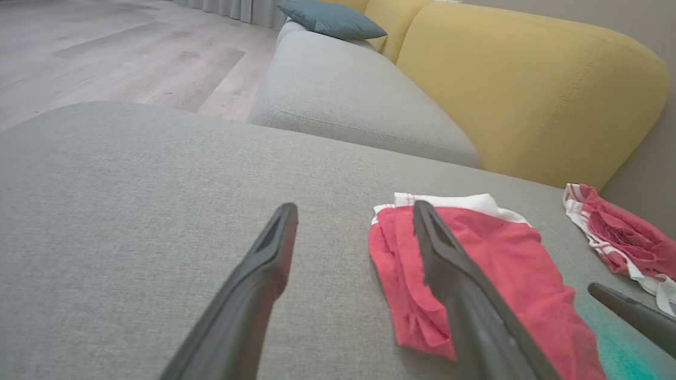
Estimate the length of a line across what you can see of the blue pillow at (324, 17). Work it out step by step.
True size: about 66.3 cm
Endpoints: (277, 4), (386, 34)
Size in the image = sqrt((386 - 277)^2 + (34 - 4)^2) = 113 px
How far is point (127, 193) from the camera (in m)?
0.242
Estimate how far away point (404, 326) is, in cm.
19.5
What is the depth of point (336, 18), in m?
1.569
